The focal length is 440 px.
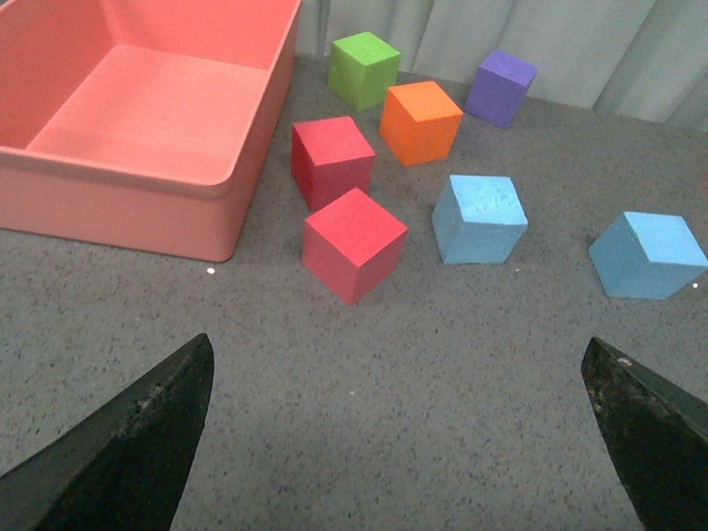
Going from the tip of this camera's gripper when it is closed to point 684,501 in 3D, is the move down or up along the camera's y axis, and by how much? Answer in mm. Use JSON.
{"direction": "down", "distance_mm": 20}

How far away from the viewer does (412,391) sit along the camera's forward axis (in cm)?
33.3

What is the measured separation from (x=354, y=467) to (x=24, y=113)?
437 mm

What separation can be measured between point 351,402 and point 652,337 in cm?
28.5

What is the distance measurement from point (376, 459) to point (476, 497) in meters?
0.071

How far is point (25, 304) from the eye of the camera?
329 millimetres

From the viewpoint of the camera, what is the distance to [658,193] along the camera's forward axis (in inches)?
20.97

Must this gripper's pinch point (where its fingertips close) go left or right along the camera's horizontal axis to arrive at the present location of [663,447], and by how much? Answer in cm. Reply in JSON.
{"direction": "right", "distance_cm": 4.5}

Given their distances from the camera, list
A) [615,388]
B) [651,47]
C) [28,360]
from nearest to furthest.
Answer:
[615,388], [28,360], [651,47]

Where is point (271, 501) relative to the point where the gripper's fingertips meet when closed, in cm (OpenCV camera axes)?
(-6.2, 12.6, 17.4)

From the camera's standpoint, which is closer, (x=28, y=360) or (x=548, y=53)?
(x=28, y=360)

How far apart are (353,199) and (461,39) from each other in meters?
0.344

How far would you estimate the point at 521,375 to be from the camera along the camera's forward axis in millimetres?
354

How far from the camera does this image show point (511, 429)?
1.067 feet

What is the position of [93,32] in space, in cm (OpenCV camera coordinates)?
(-29.8, -27.5, 50.2)

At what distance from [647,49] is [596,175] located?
0.196 m

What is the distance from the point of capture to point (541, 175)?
51.9 cm

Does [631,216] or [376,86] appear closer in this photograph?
[631,216]

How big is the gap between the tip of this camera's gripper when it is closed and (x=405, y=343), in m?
0.260

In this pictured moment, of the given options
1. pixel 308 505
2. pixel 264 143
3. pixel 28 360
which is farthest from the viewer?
pixel 264 143

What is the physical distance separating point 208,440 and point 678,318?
43.0 cm

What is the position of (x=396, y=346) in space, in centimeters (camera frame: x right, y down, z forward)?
(3.5, 6.0, 35.3)

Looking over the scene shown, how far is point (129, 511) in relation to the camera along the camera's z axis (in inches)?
2.78

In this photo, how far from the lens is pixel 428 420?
32.1cm

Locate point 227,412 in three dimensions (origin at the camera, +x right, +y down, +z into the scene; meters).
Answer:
(-0.087, 0.097, 0.304)

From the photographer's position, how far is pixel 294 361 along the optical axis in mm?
334

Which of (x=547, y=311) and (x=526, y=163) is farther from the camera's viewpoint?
(x=526, y=163)
